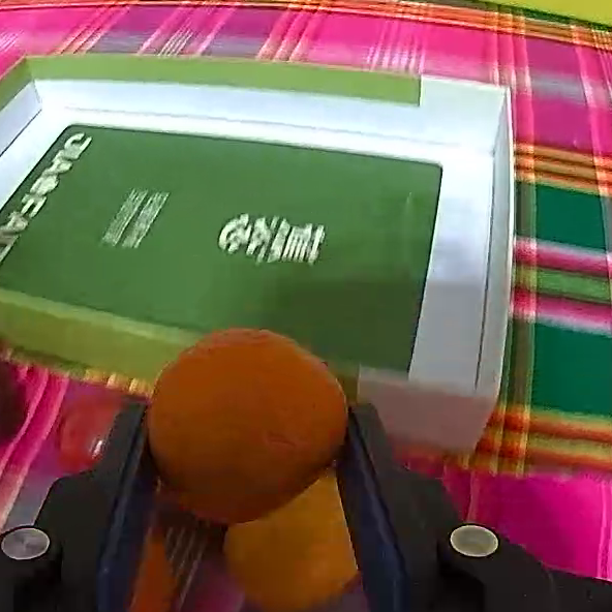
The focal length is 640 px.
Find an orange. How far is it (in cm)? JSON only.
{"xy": [247, 415], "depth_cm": 10.0}
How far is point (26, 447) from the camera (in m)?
0.200
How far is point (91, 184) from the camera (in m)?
0.286
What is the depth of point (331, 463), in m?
0.105
